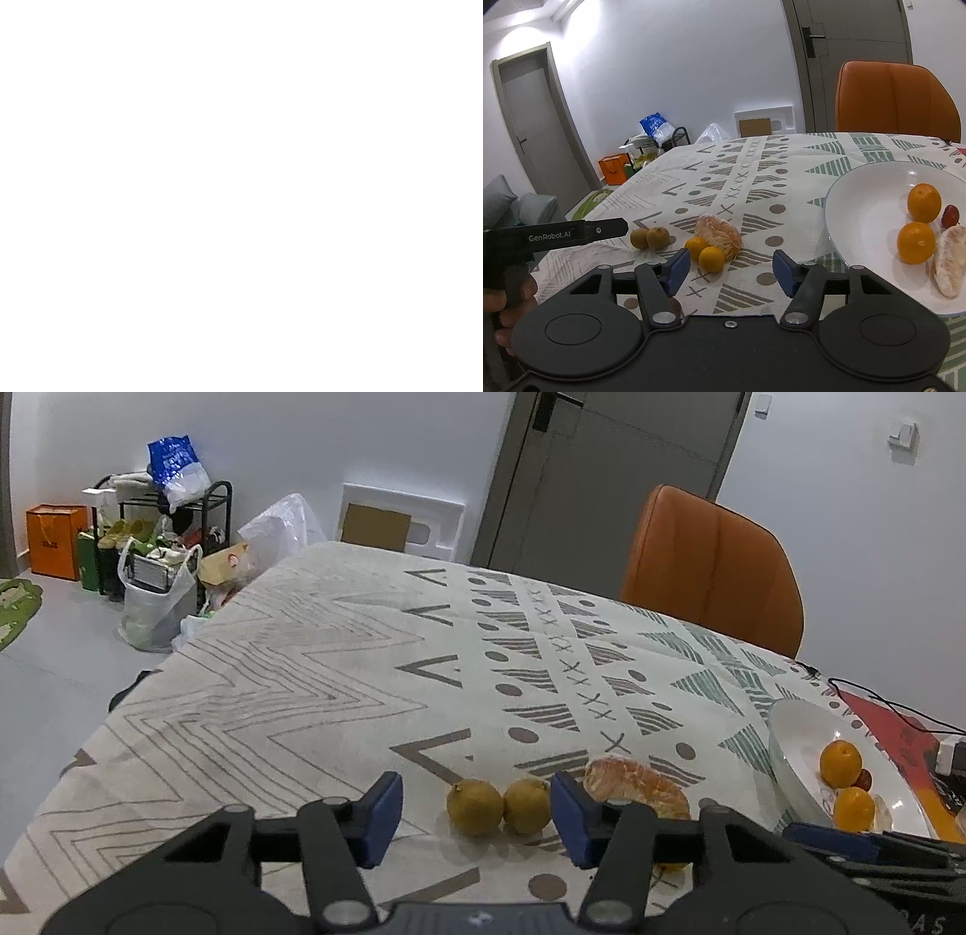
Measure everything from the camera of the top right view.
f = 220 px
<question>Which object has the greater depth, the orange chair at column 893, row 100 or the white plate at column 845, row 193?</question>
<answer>My answer is the orange chair.</answer>
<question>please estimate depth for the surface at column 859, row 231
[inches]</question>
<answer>Somewhere near 7.6 inches.</answer>
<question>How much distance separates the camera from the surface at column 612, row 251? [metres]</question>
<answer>I'd say 0.266 metres.</answer>
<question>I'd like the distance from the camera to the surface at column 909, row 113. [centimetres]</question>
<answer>It's about 51.8 centimetres away.</answer>
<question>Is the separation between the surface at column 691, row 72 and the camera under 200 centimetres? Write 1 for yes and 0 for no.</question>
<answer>1</answer>
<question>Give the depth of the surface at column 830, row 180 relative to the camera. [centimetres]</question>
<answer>Depth: 28.2 centimetres.</answer>
